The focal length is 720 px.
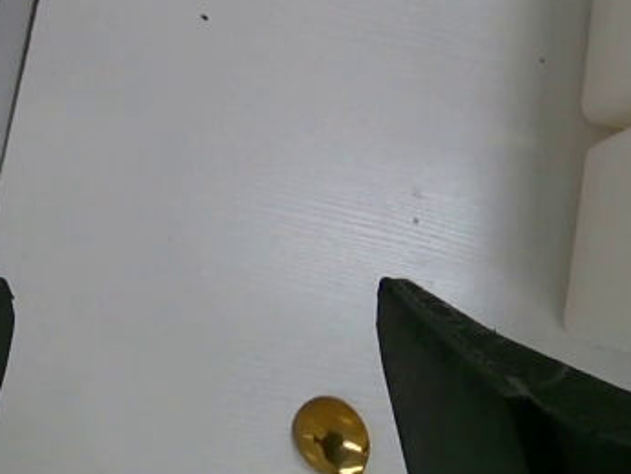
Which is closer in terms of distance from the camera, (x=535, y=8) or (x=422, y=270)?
(x=422, y=270)

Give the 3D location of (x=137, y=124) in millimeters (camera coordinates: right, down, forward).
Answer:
(-105, -67, 413)

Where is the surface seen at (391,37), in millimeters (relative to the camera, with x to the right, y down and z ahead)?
(47, -126, 458)

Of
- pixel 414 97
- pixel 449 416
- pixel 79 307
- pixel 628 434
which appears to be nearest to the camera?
pixel 628 434

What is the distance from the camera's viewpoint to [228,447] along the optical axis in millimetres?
408

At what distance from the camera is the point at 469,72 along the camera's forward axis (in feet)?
1.538

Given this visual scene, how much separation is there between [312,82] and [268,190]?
73 mm

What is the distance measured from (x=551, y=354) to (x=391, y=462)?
12.1 cm

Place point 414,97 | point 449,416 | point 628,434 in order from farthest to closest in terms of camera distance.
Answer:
point 414,97
point 449,416
point 628,434

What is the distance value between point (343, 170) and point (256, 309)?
10.0 centimetres

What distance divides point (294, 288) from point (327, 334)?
3.3 cm

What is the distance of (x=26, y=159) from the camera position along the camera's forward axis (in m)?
0.396

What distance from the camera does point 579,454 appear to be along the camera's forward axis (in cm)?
7.1

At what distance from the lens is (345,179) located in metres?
0.441

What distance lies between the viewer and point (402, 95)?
1.496 feet

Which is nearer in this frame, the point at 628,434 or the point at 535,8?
the point at 628,434

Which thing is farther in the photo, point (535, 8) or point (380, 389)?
point (535, 8)

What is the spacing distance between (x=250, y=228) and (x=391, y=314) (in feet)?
0.952

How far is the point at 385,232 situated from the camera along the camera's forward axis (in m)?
0.444

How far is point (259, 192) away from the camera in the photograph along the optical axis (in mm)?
428

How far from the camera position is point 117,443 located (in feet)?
1.291

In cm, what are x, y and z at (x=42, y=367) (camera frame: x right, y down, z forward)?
(-15.3, 7.4, 38.7)

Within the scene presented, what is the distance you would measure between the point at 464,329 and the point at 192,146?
32.9cm
